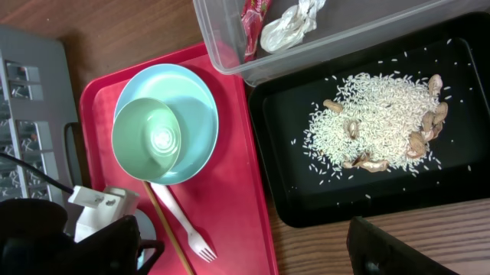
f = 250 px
[INFO] jaw tip to the bowl near [147, 129] distance: 34.7 centimetres
[INFO] jaw tip to the thin wooden chopstick distance: 34.7 centimetres
[INFO] jaw tip to the black tray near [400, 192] distance: 28.5 centimetres
